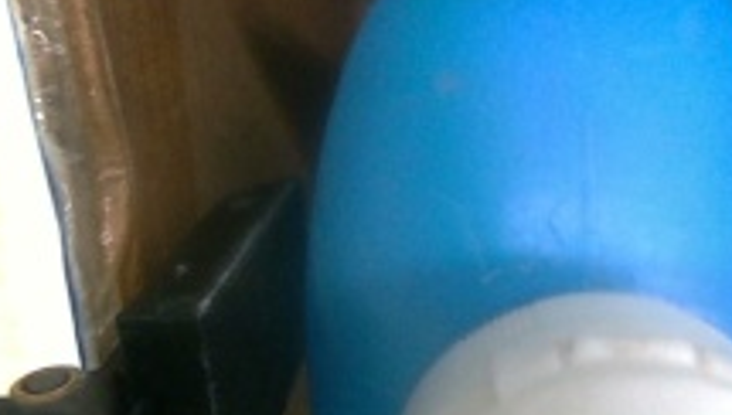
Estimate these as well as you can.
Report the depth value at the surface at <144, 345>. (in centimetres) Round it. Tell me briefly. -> 7cm from the camera.
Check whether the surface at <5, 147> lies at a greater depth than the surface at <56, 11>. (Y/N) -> Y
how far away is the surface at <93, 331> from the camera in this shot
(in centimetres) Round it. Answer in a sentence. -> The camera is 7cm from the surface at <93, 331>.
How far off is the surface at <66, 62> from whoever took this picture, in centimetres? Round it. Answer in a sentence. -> The surface at <66, 62> sits about 7cm away.
